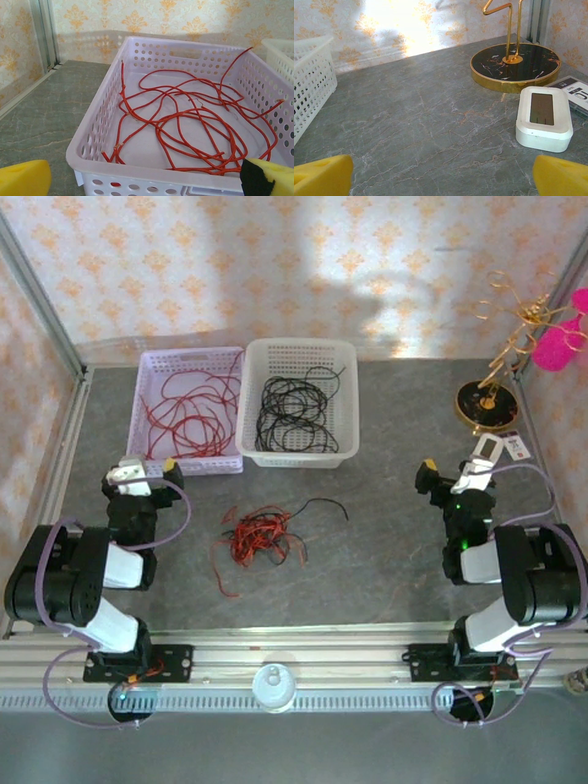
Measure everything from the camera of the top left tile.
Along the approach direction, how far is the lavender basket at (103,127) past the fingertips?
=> About 11.7 cm.
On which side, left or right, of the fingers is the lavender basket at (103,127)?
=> Left.
